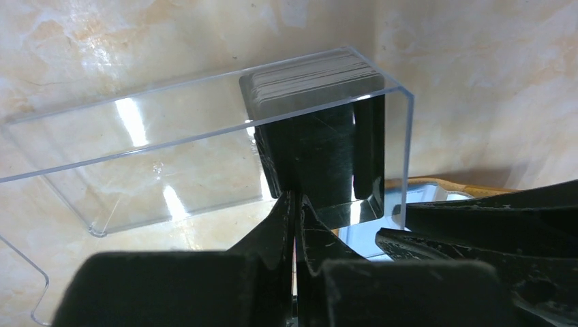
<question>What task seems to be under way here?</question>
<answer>Handling cards in a holder</answer>
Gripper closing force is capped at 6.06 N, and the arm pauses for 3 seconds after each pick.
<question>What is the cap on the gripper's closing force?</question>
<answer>6.06 N</answer>
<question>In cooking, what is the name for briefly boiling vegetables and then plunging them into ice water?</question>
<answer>Blanching</answer>
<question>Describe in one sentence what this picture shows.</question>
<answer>Black gripper fingers reach over a clear plastic holder containing a stack of dark, card-like pieces on a marbled beige surface.</answer>
<question>Give the lateral move that would center the gripper on the dark credit cards located at x=313, y=75. Give it in centimeters. Reply in plain English.</question>
<answer>Centering the tool tip on the dark credit cards located at x=313, y=75 calls for a sideways translation of 0.9 centimetres right.</answer>
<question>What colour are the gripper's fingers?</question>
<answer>The gripper's fingers are black.</answer>
<question>How far ahead of the fingertips is the dark credit cards located at x=313, y=75, measured along the gripper's pointing direction, in centimeters? Reply in plain English.</question>
<answer>The axial distance from the jaws to the dark credit cards located at x=313, y=75 is 3.6 centimetres.</answer>
